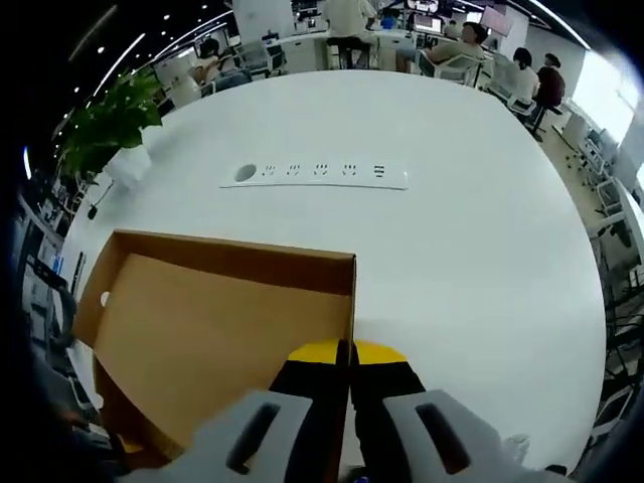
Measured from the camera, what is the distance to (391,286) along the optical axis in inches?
8.35

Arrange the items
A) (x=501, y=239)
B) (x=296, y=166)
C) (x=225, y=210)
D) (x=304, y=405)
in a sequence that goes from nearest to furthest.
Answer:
(x=304, y=405)
(x=501, y=239)
(x=225, y=210)
(x=296, y=166)

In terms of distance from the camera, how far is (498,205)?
9.89 inches

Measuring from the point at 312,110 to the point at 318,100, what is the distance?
0.06 m

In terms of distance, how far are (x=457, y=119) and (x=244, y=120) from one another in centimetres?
51.2

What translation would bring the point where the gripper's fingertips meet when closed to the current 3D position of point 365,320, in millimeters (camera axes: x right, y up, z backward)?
(15, -18, -70)

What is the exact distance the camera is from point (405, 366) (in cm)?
7.8

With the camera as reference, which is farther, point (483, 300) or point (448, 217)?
point (448, 217)

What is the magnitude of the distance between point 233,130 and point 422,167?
0.42 metres

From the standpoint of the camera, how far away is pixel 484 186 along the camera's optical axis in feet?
0.88

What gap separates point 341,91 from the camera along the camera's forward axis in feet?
1.49

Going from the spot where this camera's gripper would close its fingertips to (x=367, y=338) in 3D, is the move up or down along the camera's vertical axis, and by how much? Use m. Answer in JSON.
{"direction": "down", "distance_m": 0.034}

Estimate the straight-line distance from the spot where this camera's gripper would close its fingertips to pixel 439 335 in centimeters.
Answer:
11.1

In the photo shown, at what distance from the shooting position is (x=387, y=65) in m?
1.77

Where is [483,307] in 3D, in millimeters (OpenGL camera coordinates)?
(161, -69, -190)

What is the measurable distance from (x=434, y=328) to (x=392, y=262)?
0.08 meters

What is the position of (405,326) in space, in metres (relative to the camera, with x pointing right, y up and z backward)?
(0.065, -0.080, -0.192)

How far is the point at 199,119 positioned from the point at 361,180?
0.63m

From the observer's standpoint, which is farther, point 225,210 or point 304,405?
point 225,210

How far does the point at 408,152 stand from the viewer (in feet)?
1.02

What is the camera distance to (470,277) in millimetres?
208

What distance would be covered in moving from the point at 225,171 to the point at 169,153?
1.050 feet

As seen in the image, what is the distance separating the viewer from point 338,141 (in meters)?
0.33

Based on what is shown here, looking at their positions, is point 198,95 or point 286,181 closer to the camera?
point 286,181

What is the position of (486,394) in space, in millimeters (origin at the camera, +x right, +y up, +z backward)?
(158, -160, -142)

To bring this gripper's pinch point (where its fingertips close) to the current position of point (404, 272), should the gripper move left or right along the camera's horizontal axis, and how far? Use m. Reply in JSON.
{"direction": "right", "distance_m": 0.058}

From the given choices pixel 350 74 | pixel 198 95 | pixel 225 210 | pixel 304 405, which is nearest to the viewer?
pixel 304 405
